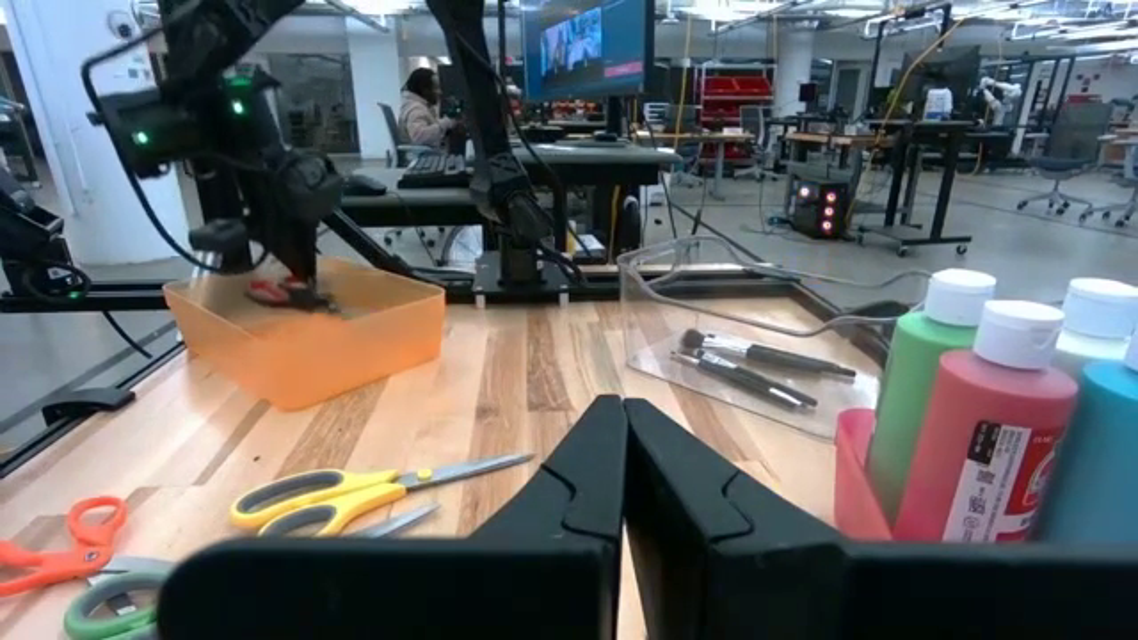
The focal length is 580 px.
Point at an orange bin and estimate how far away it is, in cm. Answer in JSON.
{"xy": [297, 356], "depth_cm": 46.9}
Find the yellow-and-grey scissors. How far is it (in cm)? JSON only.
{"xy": [317, 498], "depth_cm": 36.1}
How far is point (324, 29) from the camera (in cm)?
394.7
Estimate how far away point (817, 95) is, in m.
4.560
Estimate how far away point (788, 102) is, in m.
4.627
